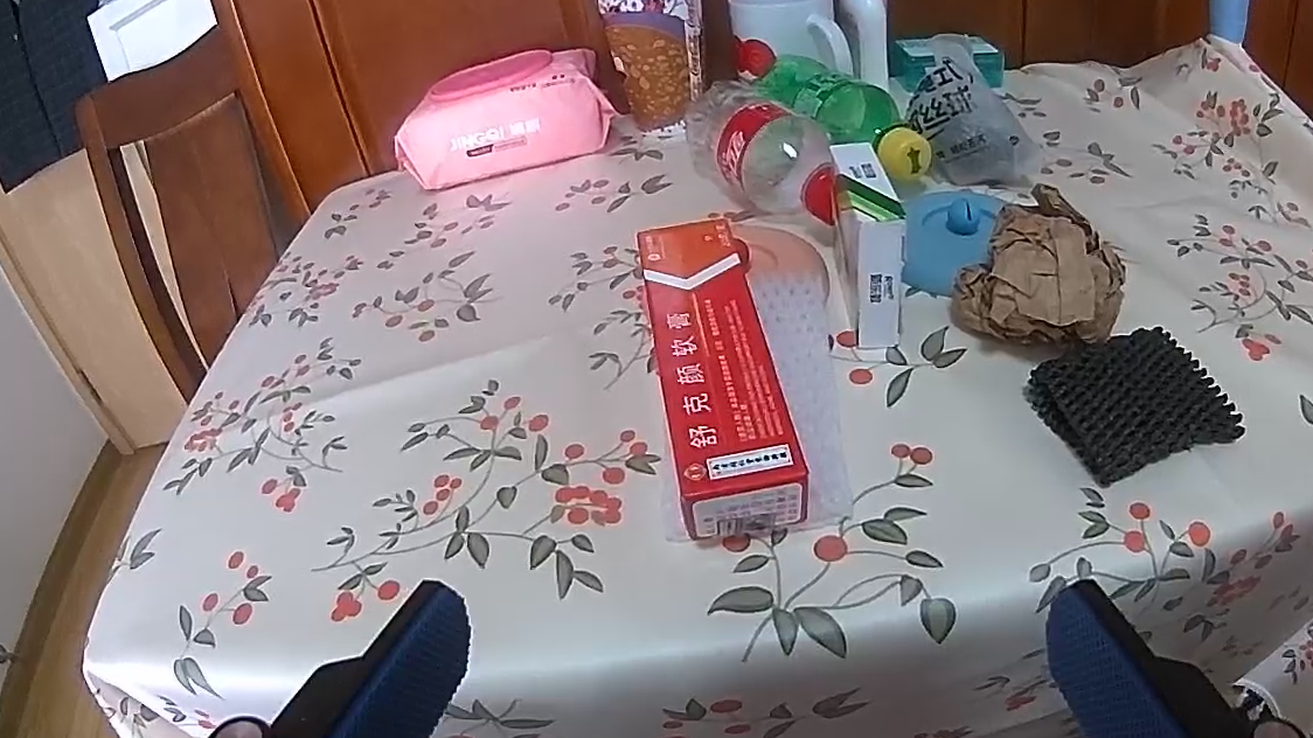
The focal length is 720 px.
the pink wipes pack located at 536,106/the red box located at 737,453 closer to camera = red box
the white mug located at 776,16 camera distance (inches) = 19
